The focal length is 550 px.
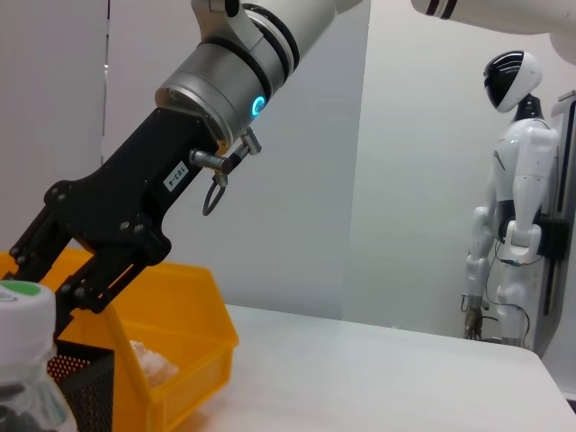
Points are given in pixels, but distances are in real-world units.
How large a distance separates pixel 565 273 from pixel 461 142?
2.372 feet

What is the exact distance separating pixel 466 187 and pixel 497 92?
63.6 centimetres

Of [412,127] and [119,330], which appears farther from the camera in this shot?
[412,127]

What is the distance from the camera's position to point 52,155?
0.792 m

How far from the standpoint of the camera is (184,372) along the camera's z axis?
40.9cm

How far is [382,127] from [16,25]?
1.927 metres

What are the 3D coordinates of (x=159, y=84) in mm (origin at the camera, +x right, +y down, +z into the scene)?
(-187, -205, 843)

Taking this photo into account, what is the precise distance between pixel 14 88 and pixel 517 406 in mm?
744

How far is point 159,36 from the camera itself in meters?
0.836

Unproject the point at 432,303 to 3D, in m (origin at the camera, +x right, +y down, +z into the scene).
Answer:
(0.701, 0.400, 2.565)

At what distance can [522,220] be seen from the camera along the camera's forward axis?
1.718 meters

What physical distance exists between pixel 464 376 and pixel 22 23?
2.395ft

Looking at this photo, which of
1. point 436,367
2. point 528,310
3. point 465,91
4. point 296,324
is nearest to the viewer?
point 436,367

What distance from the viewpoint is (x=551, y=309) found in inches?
81.57

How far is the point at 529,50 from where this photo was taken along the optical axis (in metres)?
2.339

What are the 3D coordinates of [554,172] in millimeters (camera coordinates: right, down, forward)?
(915, -154, 1858)

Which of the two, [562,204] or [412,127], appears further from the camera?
[412,127]

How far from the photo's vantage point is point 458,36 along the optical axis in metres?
2.393

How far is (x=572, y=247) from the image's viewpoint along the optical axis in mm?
1911

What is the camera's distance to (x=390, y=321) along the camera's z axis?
261.7 cm

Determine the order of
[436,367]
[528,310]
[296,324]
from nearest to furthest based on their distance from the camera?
[436,367] → [296,324] → [528,310]

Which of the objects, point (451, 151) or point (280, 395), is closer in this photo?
point (280, 395)

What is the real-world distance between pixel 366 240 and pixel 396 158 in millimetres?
406
